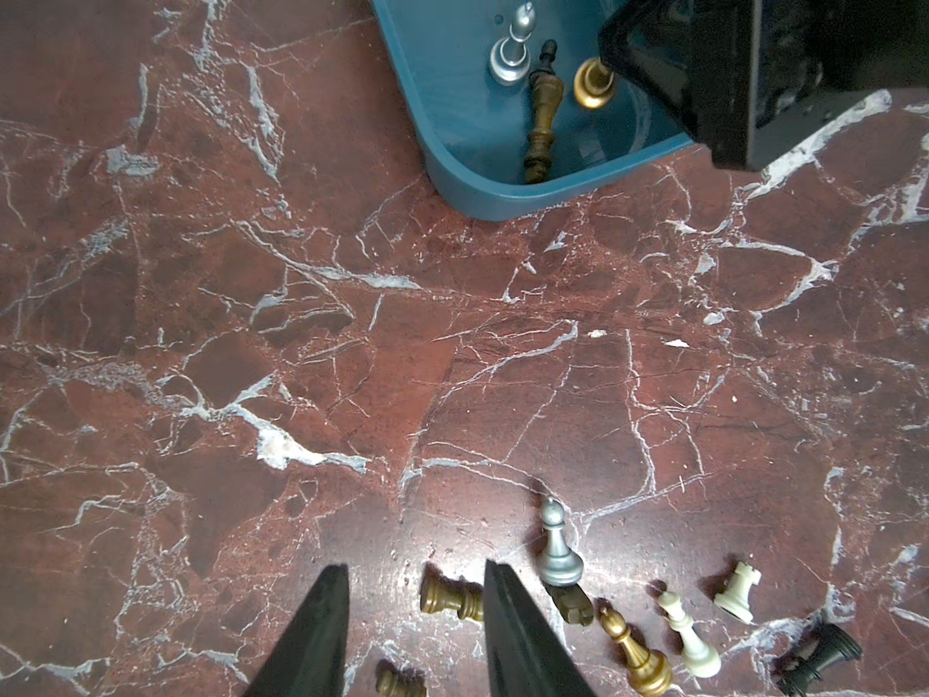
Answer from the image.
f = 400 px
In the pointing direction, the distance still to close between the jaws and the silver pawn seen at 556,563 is 8.5 centimeters.
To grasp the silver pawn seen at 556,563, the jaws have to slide right.
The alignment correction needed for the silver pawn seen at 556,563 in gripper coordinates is 7.8 centimeters to the right and 10.6 centimeters down.
